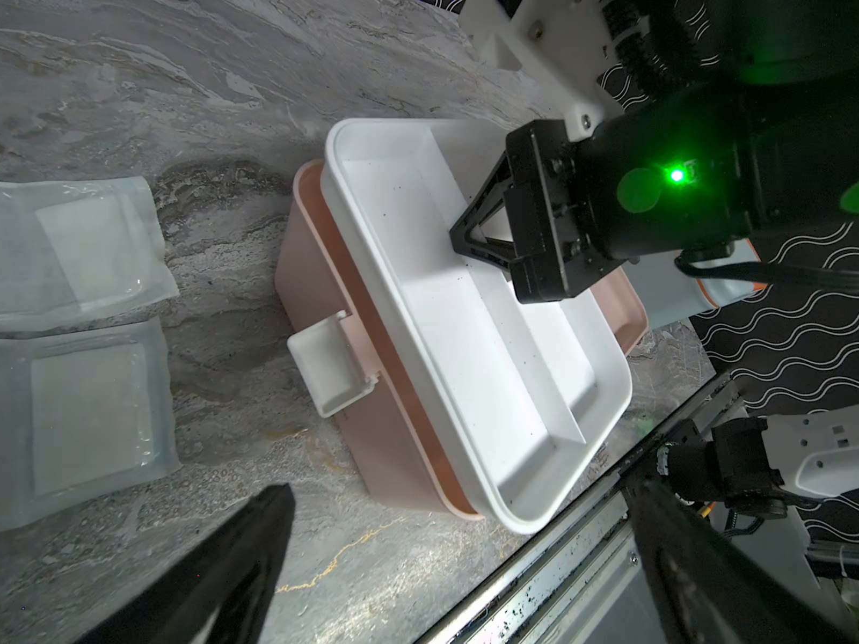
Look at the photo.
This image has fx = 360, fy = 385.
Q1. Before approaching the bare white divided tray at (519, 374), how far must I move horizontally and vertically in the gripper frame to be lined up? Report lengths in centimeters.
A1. right: 3.4 centimeters / down: 5.5 centimeters

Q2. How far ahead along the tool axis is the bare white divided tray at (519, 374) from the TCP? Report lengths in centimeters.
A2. about 12.8 centimeters

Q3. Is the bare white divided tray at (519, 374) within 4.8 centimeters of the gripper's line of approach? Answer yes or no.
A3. no

